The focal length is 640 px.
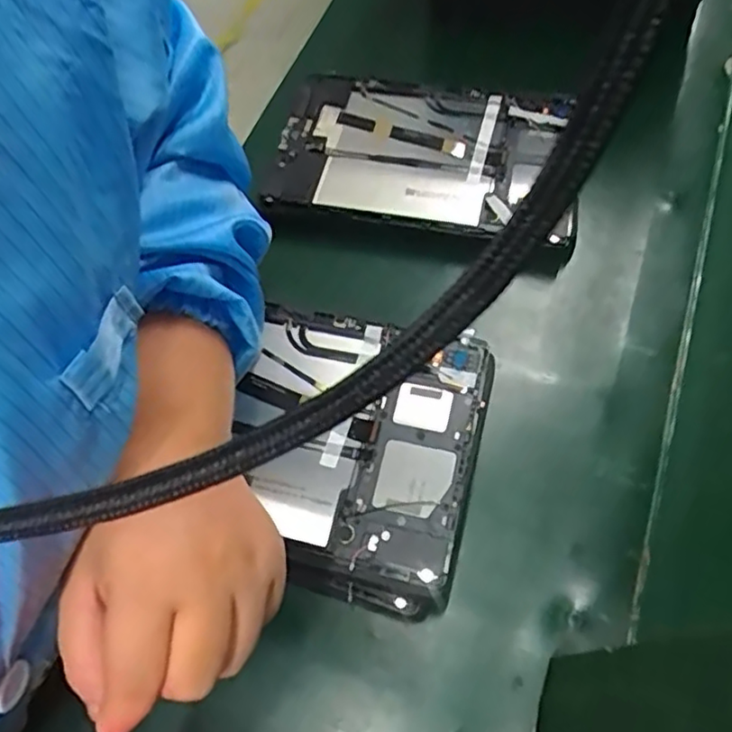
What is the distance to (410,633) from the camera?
377 millimetres

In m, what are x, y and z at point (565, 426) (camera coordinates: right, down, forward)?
(0.129, 0.039, 0.413)

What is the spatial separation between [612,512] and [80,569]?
0.984ft

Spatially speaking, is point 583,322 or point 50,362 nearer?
point 50,362

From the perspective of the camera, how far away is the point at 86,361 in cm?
20.1

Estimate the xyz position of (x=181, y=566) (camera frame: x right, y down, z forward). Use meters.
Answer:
(-0.063, 0.068, 0.218)

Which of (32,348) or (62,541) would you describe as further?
(62,541)

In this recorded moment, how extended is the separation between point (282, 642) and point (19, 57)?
0.330 meters

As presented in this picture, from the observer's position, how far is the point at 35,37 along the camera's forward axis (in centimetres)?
17.9

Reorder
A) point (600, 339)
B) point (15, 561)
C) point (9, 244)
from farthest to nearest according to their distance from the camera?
point (600, 339) → point (15, 561) → point (9, 244)

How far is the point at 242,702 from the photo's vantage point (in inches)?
14.36

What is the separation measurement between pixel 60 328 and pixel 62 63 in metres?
0.076

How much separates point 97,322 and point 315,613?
9.97 inches

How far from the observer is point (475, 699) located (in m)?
0.352

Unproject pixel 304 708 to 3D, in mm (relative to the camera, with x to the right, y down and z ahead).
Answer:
(-35, 195, 363)

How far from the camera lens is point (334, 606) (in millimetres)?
388

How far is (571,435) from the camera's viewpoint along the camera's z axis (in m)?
0.411

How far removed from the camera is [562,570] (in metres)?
0.382

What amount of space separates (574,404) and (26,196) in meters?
0.339

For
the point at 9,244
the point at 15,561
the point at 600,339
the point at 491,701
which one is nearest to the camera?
the point at 9,244

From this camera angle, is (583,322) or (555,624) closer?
(555,624)

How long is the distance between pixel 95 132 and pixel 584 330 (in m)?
0.347

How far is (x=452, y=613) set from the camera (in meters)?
0.381
